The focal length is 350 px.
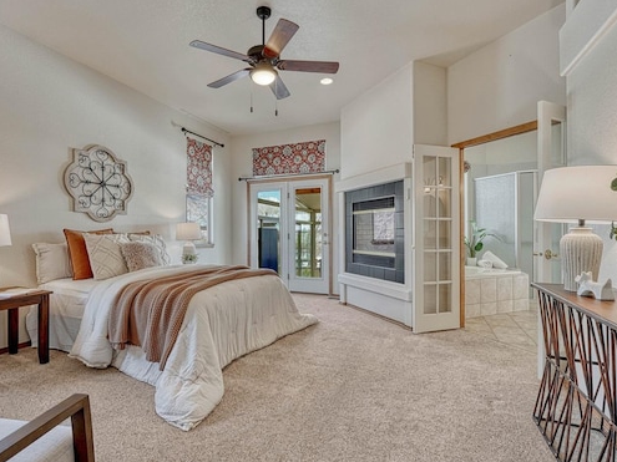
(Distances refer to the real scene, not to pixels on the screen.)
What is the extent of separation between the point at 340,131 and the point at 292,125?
36.8 inches

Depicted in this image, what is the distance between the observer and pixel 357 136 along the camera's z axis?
15.8 ft

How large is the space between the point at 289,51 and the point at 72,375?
3.39 metres

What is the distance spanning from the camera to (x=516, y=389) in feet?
8.05

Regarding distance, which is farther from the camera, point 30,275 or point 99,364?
point 30,275

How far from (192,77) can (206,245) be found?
2.67 meters

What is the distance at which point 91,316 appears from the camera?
2.59m

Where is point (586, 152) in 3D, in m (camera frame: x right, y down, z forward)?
(1.65, -0.47, 2.29)

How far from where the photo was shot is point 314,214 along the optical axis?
19.9 feet

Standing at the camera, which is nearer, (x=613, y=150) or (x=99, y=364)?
(x=613, y=150)

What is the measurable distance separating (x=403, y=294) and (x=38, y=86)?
419cm

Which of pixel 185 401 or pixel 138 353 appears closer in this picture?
pixel 185 401

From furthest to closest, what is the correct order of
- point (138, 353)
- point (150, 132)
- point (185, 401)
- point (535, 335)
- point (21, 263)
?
1. point (150, 132)
2. point (535, 335)
3. point (21, 263)
4. point (138, 353)
5. point (185, 401)

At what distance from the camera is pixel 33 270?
9.99 feet

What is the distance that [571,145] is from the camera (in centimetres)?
250

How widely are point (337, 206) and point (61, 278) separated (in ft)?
12.9

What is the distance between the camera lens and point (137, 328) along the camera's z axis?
2361mm

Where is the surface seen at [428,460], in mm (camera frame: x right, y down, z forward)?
(549, 1073, 1672)

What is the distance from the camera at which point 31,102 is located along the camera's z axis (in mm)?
3076

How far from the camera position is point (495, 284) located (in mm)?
4694

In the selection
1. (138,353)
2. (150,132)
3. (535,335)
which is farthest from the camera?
(150,132)

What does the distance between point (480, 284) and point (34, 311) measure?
15.9 ft

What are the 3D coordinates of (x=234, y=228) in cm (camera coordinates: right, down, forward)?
(-139, -4, 639)
